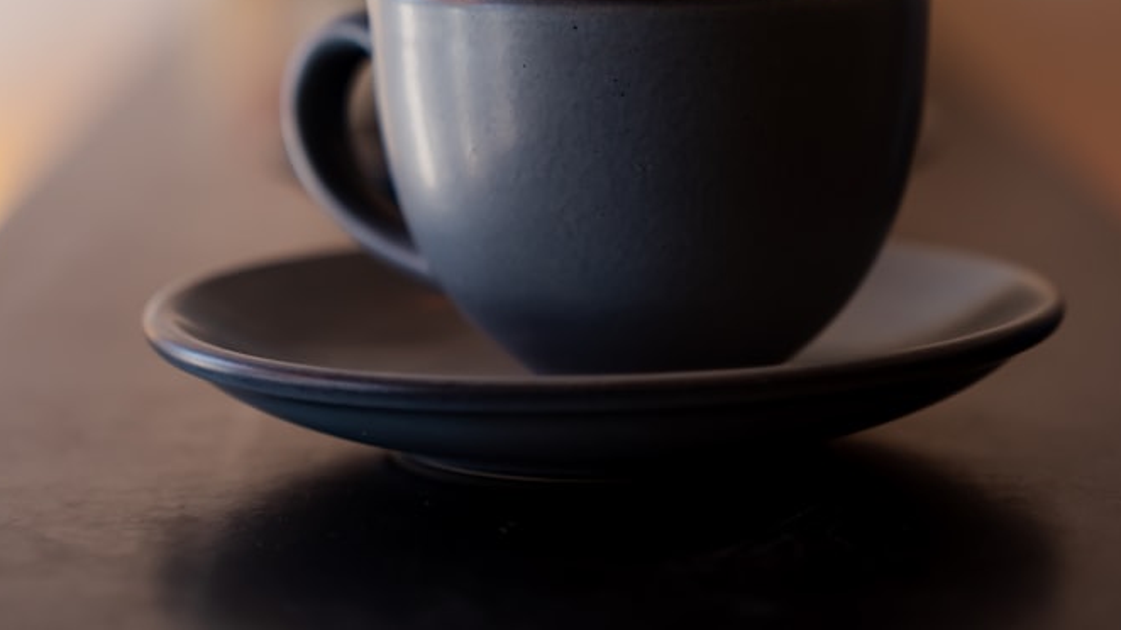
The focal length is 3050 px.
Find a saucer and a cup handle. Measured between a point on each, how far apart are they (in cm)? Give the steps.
Saucer: at (583, 425), depth ≈ 45.1 cm
Cup handle: at (334, 143), depth ≈ 54.9 cm
Difference across the image ≈ 6.0 cm
Depth difference = 54.9 − 45.1 = 9.8 cm
Total distance = √(difference across the image² + depth difference²) = √(6.0² + 9.8²) = 11.5 cm
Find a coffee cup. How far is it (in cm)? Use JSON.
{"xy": [624, 144], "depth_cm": 48.7}
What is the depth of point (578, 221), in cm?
49.4
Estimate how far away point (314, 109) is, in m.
0.547
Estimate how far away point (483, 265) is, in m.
0.507
